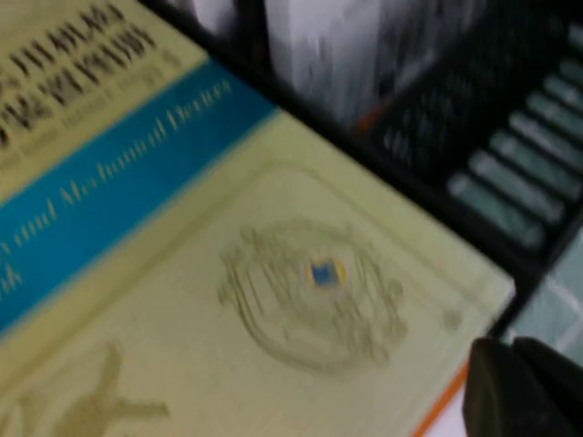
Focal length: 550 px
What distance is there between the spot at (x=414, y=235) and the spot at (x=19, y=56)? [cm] A straight line from the spot at (x=414, y=235) to the spot at (x=19, y=56) would be 18.1 cm long.
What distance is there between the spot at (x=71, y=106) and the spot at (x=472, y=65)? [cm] A straight line from the spot at (x=71, y=106) to the spot at (x=472, y=65) would be 21.1 cm long.
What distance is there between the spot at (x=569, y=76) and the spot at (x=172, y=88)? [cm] A straight line from the spot at (x=569, y=76) to the spot at (x=172, y=88) would be 31.3 cm long.
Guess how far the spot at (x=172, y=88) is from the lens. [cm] From the viewpoint of this photo, the spot at (x=172, y=88) is 23.1 cm away.
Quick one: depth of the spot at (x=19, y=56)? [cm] From the lens, the spot at (x=19, y=56) is about 23.6 cm away.
